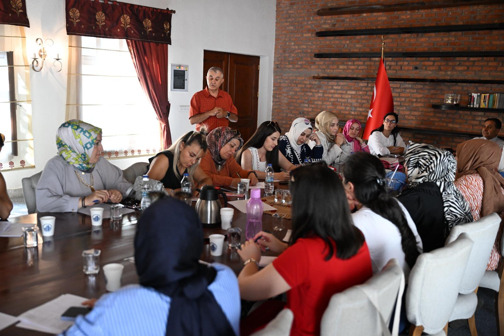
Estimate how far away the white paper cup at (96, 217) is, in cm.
250.0
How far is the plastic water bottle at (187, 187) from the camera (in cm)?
322.1
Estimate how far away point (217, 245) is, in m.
2.184
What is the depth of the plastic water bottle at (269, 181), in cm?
373.4
